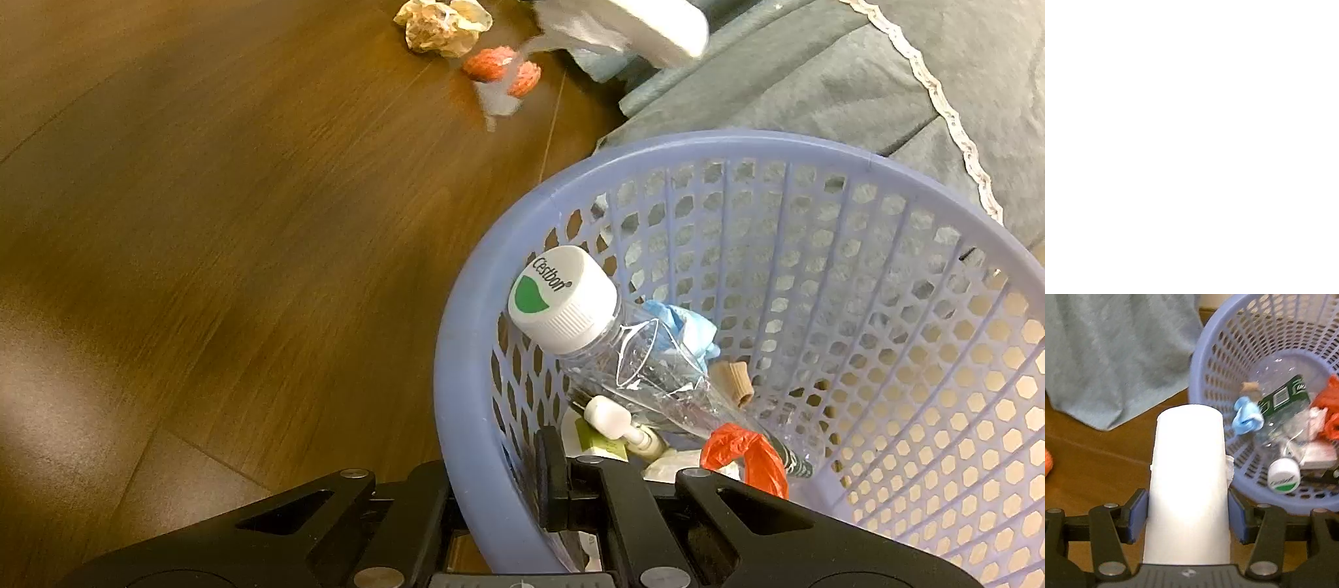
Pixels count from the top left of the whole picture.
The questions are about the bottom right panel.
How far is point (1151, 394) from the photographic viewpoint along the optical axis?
497mm

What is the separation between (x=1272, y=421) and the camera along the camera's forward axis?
0.30m

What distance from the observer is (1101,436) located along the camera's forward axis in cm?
44.5

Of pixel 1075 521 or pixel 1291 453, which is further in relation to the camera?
pixel 1291 453

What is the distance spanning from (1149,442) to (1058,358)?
8.84 inches

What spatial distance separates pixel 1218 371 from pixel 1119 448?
0.743ft

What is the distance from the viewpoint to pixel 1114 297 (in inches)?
13.94

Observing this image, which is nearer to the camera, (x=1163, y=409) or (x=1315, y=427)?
(x=1315, y=427)

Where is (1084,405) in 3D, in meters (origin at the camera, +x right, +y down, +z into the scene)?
(-0.206, -0.067, 0.465)

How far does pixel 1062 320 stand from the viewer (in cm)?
35.0

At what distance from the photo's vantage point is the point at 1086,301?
1.079ft

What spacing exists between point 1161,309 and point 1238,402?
22.9 centimetres

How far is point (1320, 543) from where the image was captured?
6.9cm

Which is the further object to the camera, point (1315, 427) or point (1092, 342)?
point (1092, 342)

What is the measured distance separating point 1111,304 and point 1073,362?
12.1 cm

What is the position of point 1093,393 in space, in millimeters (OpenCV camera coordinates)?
(-179, -85, 443)

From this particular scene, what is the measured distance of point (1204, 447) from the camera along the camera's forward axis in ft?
0.46
